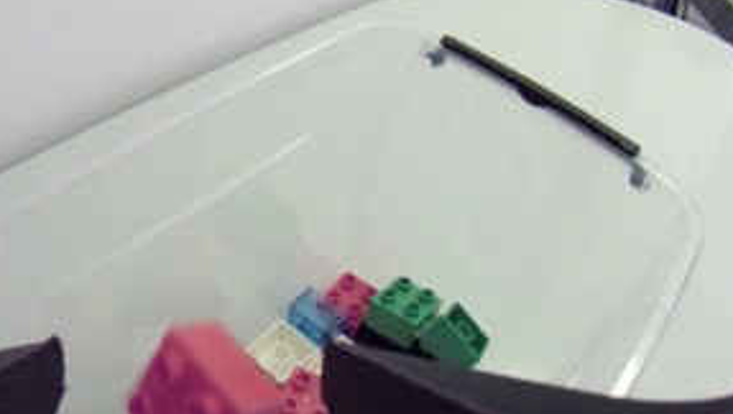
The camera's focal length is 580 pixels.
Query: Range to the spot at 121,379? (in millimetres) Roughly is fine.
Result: From the lens, the spot at 121,379 is about 245 millimeters away.
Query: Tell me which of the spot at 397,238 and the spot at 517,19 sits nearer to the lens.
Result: Comparing the spot at 397,238 and the spot at 517,19, the smaller distance from the camera belongs to the spot at 397,238.
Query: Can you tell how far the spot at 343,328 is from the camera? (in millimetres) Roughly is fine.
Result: From the lens, the spot at 343,328 is about 336 millimeters away.
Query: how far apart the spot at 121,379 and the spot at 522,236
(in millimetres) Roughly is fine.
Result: The estimated distance from the spot at 522,236 to the spot at 121,379 is 205 millimeters.
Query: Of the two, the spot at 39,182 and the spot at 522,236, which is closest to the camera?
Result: In this photo, of the spot at 39,182 and the spot at 522,236, the one closer to the camera is the spot at 522,236.
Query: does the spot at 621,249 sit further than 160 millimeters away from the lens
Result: Yep
